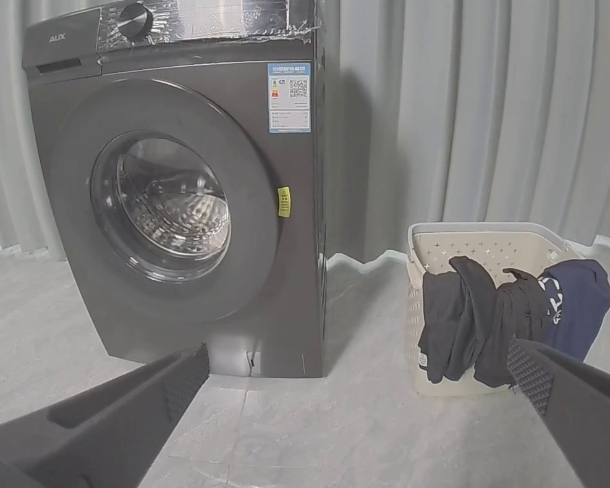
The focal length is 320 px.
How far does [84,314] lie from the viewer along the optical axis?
99.7 centimetres

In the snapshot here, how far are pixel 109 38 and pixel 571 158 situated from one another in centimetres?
144.3

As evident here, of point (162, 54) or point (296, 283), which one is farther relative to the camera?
point (296, 283)

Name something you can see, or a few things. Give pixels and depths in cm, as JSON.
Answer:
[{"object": "machine", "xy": [180, 185], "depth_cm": 67.9}]

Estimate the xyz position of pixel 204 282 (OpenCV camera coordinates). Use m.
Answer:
(-0.192, 0.076, 0.616)

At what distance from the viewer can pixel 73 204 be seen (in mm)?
570

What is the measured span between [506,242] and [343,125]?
2.066 feet

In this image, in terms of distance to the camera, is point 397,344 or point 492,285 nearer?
point 492,285

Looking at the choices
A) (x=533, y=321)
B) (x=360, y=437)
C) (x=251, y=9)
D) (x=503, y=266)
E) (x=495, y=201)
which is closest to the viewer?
(x=251, y=9)

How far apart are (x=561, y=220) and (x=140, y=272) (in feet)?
4.719

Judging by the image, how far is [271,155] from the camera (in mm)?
509

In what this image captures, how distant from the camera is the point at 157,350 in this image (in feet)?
2.529

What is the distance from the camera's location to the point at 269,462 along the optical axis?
23.77 inches

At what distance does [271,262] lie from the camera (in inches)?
21.77

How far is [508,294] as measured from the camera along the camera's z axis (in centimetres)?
51.8

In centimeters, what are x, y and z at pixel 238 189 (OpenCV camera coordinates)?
(-10.7, -8.6, 51.1)

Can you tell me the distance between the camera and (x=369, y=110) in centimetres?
92.8

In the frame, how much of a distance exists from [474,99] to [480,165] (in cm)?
23.3
